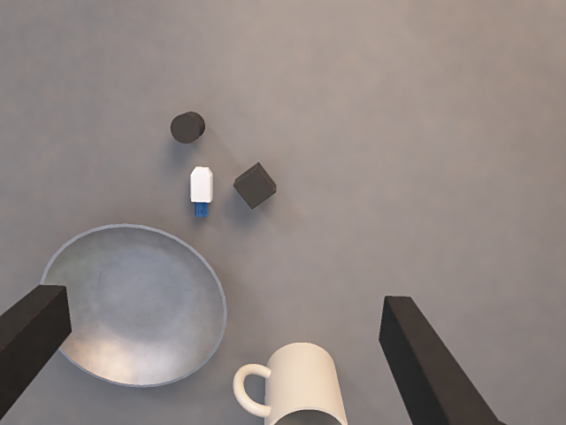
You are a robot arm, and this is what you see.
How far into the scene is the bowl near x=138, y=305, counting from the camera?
41.5 cm
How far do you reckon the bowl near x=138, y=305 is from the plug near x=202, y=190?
14.2 cm
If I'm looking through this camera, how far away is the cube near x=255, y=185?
35.7 cm
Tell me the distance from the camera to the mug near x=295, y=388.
37.4 cm
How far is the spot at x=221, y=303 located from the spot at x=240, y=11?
25.6 cm
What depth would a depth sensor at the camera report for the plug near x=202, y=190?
37.0 cm
